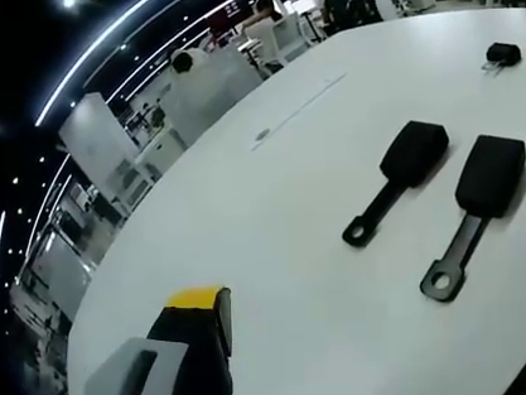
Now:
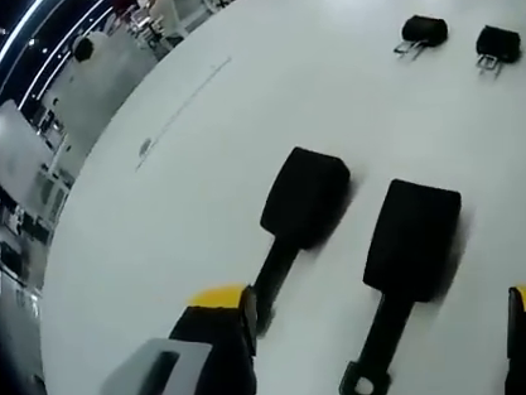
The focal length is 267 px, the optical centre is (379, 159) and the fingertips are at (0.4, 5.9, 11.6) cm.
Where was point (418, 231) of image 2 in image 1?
[495, 163]
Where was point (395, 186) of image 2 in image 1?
[480, 138]
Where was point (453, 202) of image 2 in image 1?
[520, 149]
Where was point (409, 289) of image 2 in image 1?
[487, 208]
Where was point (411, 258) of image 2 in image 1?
[490, 180]
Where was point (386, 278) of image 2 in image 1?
[471, 196]
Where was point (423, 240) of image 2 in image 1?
[498, 168]
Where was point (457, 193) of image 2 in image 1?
[522, 142]
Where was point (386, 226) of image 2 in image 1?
[473, 162]
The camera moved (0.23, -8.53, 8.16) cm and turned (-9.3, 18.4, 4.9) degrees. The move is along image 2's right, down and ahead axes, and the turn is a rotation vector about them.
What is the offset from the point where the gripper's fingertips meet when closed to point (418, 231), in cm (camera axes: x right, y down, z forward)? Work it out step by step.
Match in image 1: (495, 163)
Lens distortion: small
Corrected for the turn = (495, 163) rotated by (9.3, -18.4, -4.9) degrees = (402, 115)
Shift in y = 115 − 231 = -116 px
Pixels from centre = 115 − 159 = -44 px
Depth = (focal length × move down − pixels from centre × move ahead) ÷ shift = (267 × (-8.53) − (-44) × 8.16) ÷ (-116) = (-2277.51 − (-359.04)) ÷ (-116) = -1918.47 ÷ (-116) = 16.5 cm
Right of the camera ≈ 2.5 cm
Down from the camera ≈ 4.7 cm
From the fingertips = (right, down, depth) − fingertips = (2.5, 4.7, 16.5) − (0.4, 5.9, 11.6) = (2.1, -1.2, 4.9) cm
Would closing now pinch that exact spot? no
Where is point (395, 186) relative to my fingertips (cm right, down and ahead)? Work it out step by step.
Match in image 1: (480, 138)
Lens distortion: small
Corrected for the turn = (480, 138) rotated by (9.3, -18.4, -4.9) degrees = (387, 91)
Shift in y = 91 − 186 = -95 px
Pixels from centre = 91 − 159 = -68 px
Depth = (focal length × move down − pixels from centre × move ahead) ÷ shift = (267 × (-8.53) − (-68) × 8.16) ÷ (-95) = (-2277.51 − (-554.88)) ÷ (-95) = -1722.63 ÷ (-95) = 18.1 cm
Right of the camera = (x − centre x) × depth ÷ focal length = (395 − 379) × 18.1 ÷ 267 = 1.1 cm
Down from the camera = (y − centre y) × depth ÷ focal length = (186 − 159) × 18.1 ÷ 267 = 1.8 cm
From the fingertips = (right, down, depth) − fingertips = (1.1, 1.8, 18.1) − (0.4, 5.9, 11.6) = (0.7, -4.1, 6.5) cm
Would closing now pinch that exact spot? no
